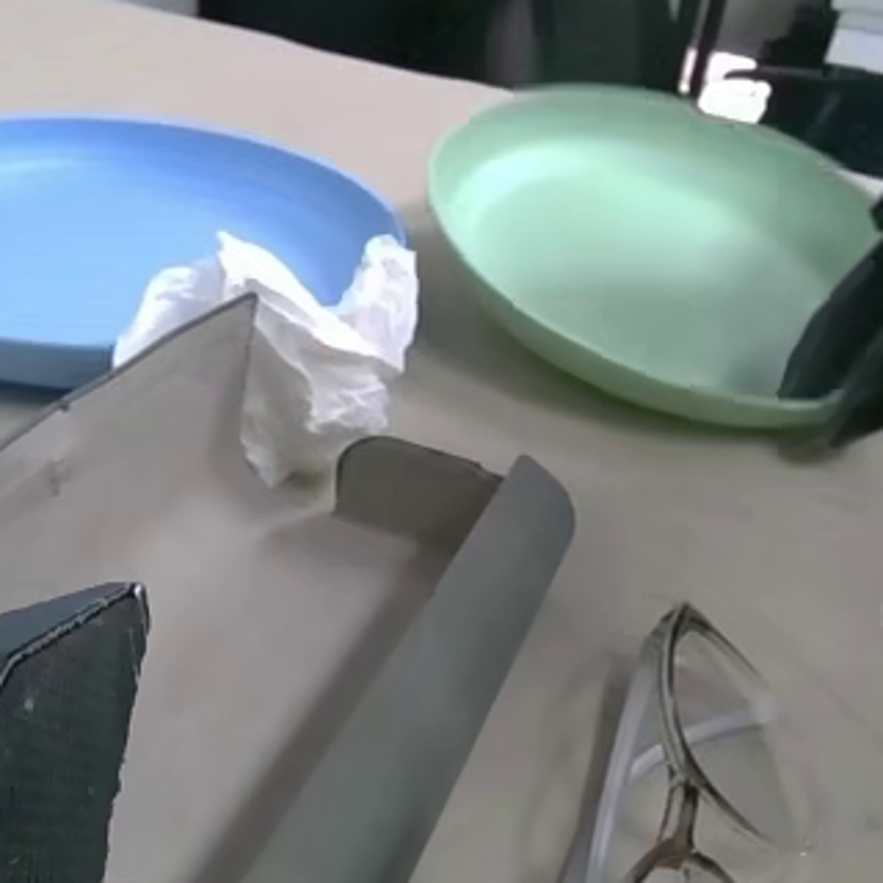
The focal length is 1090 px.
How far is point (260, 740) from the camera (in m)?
0.210
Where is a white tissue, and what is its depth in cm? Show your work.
Location: (324, 368)
Opposite edges: (203, 260), (387, 405)
Apparent size = √((387 - 203)² + (405 - 260)²) = 234 px
Real size ≈ 6.0 cm
Depth = focal length × real size / apparent size = 1090 × 6.0 / 234 = 27.9 cm
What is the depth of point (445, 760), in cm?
19.7
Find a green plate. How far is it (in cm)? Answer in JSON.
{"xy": [655, 244], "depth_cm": 43.0}
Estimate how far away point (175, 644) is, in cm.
22.9
